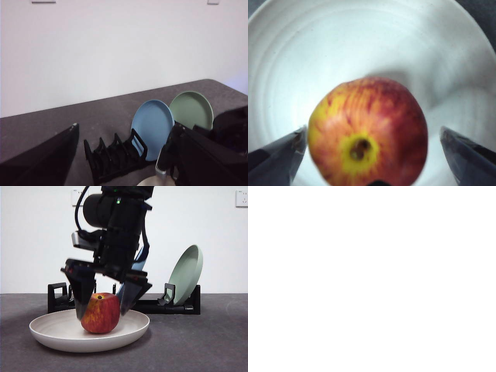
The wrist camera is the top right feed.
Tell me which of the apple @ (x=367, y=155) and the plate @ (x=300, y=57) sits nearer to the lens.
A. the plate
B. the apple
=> B
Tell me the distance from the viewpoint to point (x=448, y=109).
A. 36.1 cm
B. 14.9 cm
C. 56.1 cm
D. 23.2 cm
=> B
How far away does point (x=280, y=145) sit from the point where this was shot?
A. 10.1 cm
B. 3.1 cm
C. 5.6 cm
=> A
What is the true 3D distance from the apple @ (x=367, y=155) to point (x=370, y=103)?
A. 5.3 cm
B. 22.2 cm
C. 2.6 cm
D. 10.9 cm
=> C
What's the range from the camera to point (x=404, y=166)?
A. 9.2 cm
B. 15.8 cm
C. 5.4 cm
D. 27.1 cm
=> A
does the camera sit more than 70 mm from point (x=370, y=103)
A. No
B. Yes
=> B
